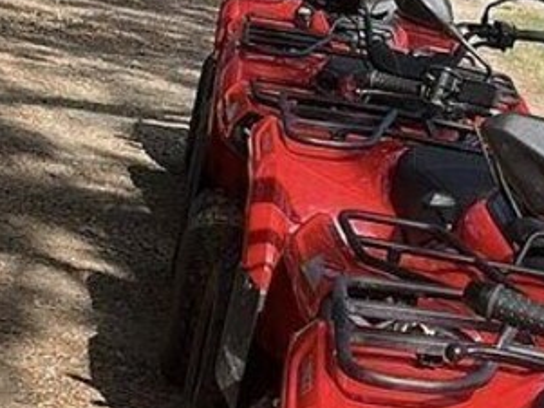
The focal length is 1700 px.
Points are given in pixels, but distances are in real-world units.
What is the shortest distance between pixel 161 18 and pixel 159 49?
66.1 inches

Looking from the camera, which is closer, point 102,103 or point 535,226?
point 535,226

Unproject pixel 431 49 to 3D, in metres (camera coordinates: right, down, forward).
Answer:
(0.56, -0.55, 6.00)

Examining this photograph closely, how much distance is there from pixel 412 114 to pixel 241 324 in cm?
107

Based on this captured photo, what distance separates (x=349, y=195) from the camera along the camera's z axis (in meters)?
3.95

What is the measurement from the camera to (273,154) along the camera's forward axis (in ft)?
13.2

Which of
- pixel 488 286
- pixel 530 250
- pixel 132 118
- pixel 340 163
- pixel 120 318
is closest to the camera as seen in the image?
pixel 488 286

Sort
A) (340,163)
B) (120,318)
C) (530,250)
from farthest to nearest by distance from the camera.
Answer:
(120,318), (340,163), (530,250)

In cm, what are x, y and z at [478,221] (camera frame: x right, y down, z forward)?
(41, 3, 340)

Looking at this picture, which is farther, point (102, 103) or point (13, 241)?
point (102, 103)

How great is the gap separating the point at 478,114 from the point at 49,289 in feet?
5.26

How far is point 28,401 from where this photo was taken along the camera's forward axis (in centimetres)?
440

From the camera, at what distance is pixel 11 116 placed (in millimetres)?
8008

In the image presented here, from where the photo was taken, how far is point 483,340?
8.97 feet

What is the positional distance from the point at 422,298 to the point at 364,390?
23.3 inches

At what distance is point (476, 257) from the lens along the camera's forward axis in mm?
2885

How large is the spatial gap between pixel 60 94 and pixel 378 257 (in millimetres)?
5907

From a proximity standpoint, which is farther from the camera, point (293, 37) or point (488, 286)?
point (293, 37)

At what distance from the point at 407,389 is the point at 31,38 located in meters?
8.60

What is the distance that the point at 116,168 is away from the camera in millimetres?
7349

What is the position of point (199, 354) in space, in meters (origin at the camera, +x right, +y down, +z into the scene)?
(-0.18, 0.37, 4.14)

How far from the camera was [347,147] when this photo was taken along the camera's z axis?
4.12m

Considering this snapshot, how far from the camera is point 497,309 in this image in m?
2.18
